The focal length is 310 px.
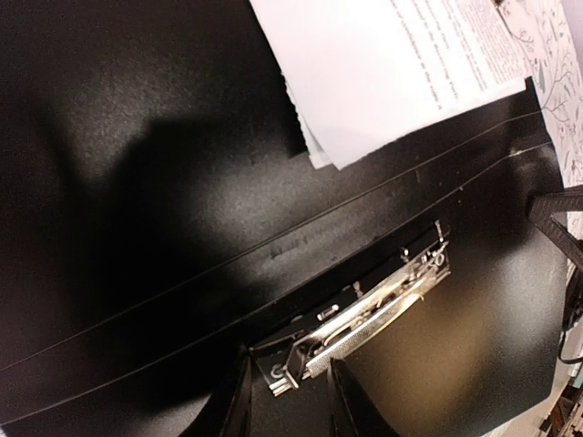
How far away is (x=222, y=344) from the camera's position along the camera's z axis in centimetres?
9.4

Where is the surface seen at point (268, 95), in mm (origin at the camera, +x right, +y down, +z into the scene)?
(-6, -37, 90)

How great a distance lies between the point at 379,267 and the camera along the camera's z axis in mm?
116

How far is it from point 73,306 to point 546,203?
9.24 inches

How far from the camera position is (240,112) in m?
0.088

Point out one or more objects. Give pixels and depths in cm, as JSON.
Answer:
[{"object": "silver clip", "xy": [365, 314], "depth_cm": 11.5}]

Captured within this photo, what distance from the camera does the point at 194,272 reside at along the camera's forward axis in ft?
0.288

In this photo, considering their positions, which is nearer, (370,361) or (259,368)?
(259,368)

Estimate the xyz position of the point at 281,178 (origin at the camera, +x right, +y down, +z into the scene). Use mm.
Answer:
(-2, -11, 92)

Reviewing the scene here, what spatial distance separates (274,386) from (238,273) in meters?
0.048

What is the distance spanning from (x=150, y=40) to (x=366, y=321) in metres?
0.124

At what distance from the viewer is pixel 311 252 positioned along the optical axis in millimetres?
102

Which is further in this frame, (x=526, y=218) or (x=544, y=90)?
(x=544, y=90)

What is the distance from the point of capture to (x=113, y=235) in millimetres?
77

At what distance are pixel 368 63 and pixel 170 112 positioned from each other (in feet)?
0.209

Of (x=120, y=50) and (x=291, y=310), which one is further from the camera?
(x=291, y=310)

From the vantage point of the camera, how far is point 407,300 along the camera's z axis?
12.5cm

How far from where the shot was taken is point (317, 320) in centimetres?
10.6
